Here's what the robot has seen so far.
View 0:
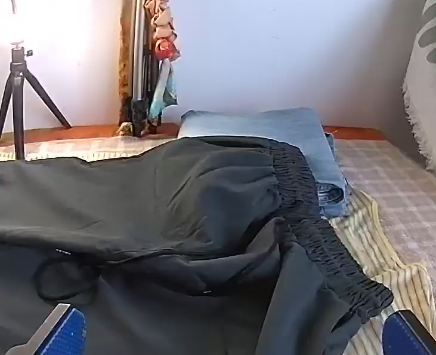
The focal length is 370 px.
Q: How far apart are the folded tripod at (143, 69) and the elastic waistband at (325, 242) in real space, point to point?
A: A straight line from the folded tripod at (143, 69) to the elastic waistband at (325, 242) would be 42.1 centimeters long.
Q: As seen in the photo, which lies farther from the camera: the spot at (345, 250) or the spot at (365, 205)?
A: In this photo, of the spot at (345, 250) and the spot at (365, 205), the more distant one is the spot at (365, 205).
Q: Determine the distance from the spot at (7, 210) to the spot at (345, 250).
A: The distance of the spot at (7, 210) from the spot at (345, 250) is about 41.4 centimeters.
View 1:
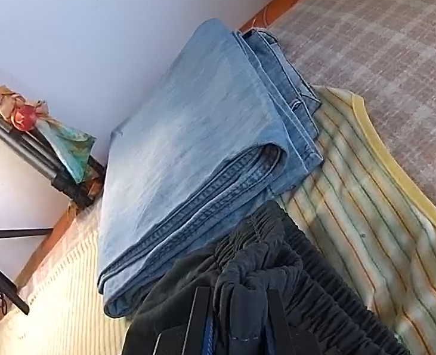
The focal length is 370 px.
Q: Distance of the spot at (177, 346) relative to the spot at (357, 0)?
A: In the real scene, the spot at (357, 0) and the spot at (177, 346) are separated by 38.1 centimeters, point to point.
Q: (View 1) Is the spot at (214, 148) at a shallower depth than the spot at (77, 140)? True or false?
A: true
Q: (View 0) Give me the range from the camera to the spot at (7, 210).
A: The camera sees the spot at (7, 210) at a depth of 42.4 centimeters.
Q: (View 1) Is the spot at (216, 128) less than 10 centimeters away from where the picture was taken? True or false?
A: false
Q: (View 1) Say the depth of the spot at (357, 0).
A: The spot at (357, 0) lies at roughly 34.3 centimeters from the camera.
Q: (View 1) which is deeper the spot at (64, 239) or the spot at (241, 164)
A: Ranking the spot at (64, 239) and the spot at (241, 164) by depth, the farther comes out as the spot at (64, 239).
